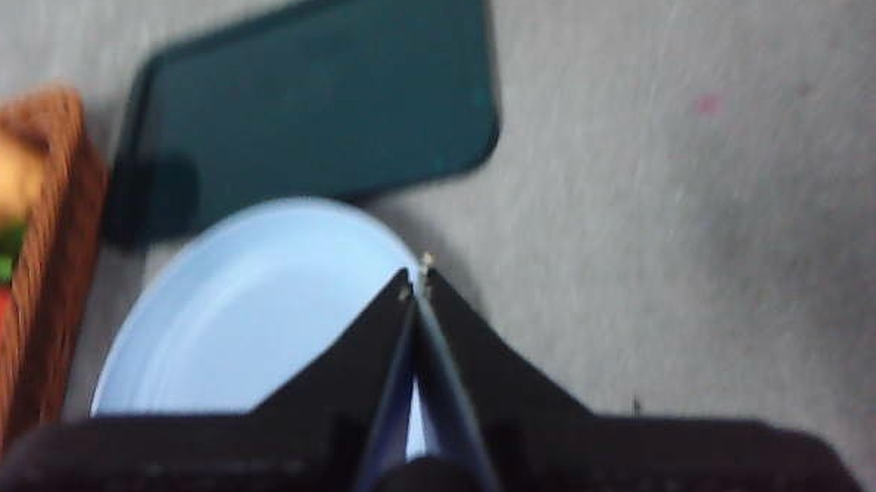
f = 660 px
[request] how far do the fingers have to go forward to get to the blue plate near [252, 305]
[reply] 0.190 m
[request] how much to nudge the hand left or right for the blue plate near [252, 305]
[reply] 0.086 m to the left
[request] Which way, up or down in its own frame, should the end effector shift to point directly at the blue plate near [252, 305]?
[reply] down
